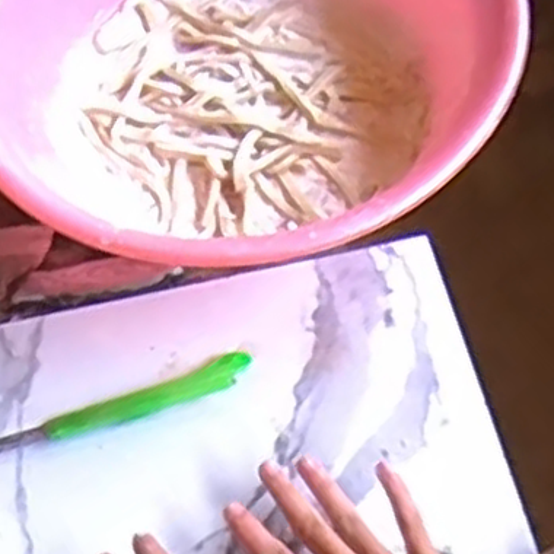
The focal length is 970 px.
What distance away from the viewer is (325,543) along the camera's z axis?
0.58m

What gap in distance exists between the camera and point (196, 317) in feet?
2.31

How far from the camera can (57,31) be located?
810mm

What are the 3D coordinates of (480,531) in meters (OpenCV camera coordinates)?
(0.129, 0.162, 0.622)

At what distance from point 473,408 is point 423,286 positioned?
0.10 meters

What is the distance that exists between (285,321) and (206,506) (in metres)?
0.14

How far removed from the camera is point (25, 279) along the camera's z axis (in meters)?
0.72

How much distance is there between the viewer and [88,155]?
2.586ft

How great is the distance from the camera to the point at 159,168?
2.553 feet

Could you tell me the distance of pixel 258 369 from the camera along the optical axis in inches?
26.70

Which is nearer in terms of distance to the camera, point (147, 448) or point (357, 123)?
point (147, 448)

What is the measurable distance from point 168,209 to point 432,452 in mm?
275

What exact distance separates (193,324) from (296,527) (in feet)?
0.58

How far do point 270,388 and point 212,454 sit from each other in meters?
0.06

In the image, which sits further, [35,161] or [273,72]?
[273,72]

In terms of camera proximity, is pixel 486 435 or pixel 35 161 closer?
pixel 486 435

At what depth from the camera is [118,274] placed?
28.27 inches

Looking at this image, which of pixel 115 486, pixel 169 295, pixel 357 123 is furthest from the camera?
pixel 357 123

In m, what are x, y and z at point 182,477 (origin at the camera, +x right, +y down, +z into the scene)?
(-0.062, 0.133, 0.643)

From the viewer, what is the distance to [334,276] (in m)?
0.72

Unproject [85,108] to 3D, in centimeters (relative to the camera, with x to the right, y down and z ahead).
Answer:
(-15.9, -14.0, 80.5)

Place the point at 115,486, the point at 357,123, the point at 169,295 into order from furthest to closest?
the point at 357,123 → the point at 169,295 → the point at 115,486

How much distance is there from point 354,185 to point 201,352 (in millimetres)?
185
